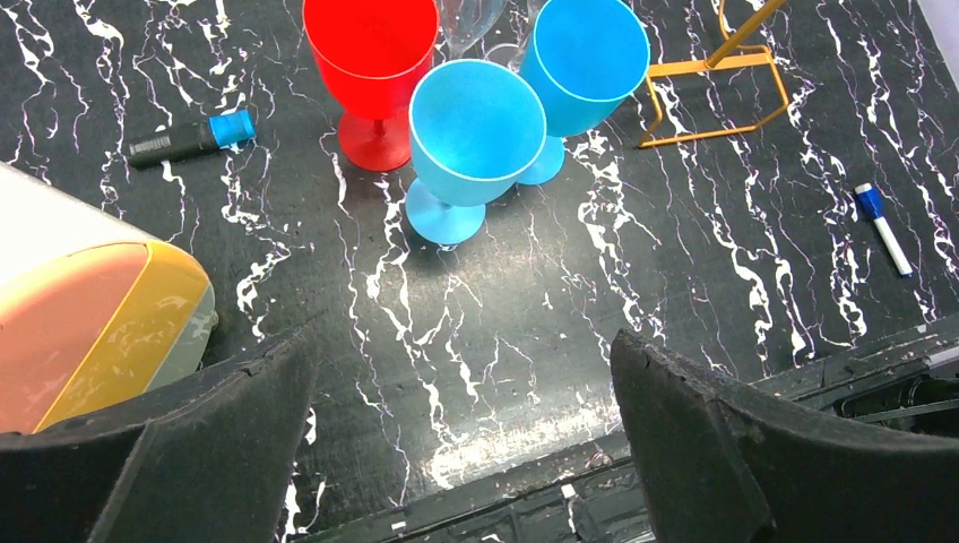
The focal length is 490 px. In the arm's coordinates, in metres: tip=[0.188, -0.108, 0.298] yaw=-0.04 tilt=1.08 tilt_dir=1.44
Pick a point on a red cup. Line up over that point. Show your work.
Red cup: at (371, 36)
Going straight down, the gripper lands at: (409, 360)
Error right in the image ≈ -0.041 m
Error up in the image ≈ 0.229 m
Image right, in the arm's axes = (cos(yaw), sin(yaw)) = (cos(-0.04), sin(-0.04)) = (0.999, -0.040)
Image up, in the arm's axes = (-sin(yaw), cos(yaw)) = (0.040, 0.999)
Move = error right · image right + error up · image up = -0.041 · (0.999, -0.040) + 0.229 · (0.040, 0.999) = (-0.032, 0.230) m
Goal = tip + move = (0.188, -0.108) + (-0.032, 0.230) = (0.156, 0.122) m
Length of the move = √((-0.032)² + 0.230²) = 0.232 m
Lined up to begin with (within 0.02 m)? 0.232 ≥ 0.02, so no
